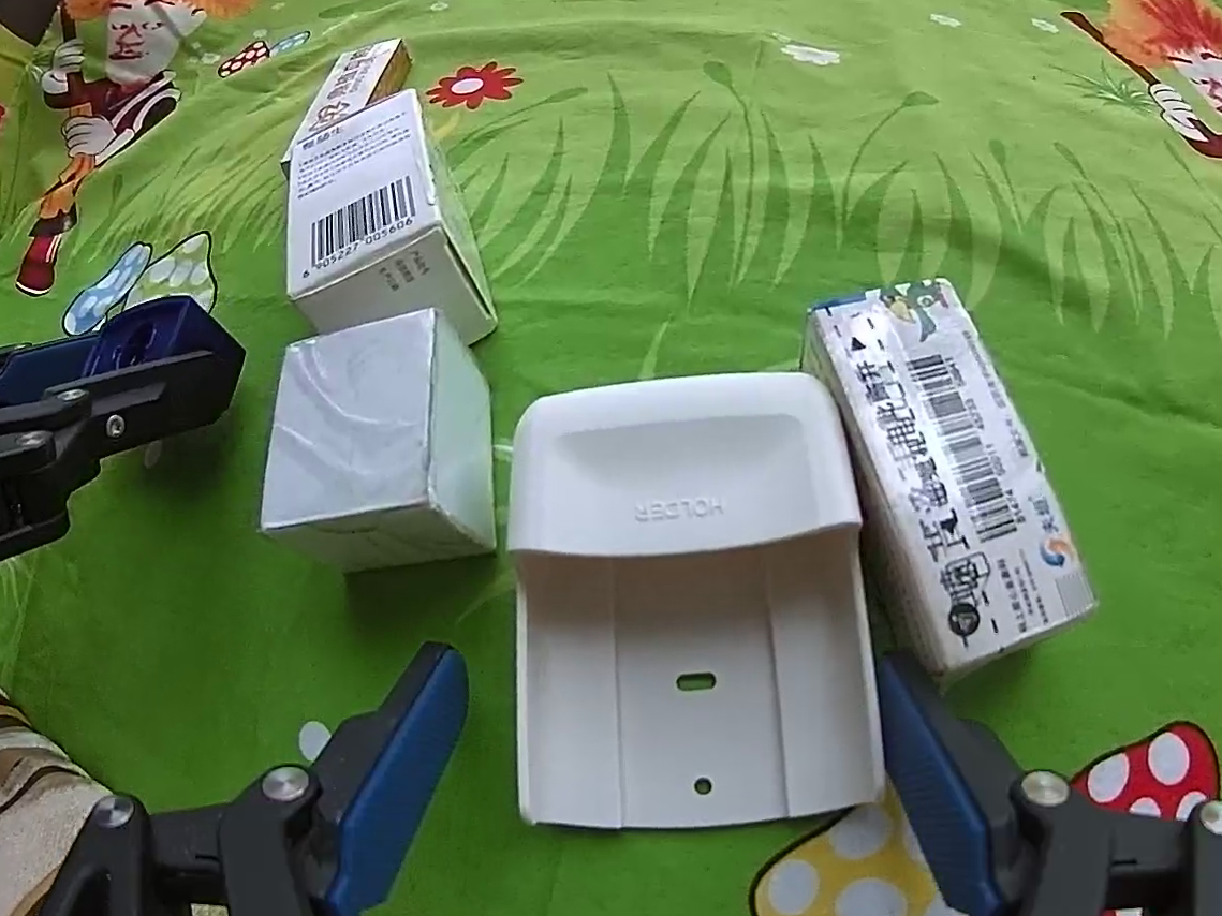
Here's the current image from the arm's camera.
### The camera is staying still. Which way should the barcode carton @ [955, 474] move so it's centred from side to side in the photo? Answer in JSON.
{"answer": "left"}

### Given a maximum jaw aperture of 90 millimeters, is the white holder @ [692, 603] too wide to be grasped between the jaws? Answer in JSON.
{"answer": false}

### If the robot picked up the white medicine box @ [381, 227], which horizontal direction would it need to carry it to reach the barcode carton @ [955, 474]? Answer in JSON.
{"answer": "right"}

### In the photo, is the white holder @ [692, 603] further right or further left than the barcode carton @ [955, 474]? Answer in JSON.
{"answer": "left"}

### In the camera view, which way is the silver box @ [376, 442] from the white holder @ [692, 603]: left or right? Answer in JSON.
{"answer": "left"}

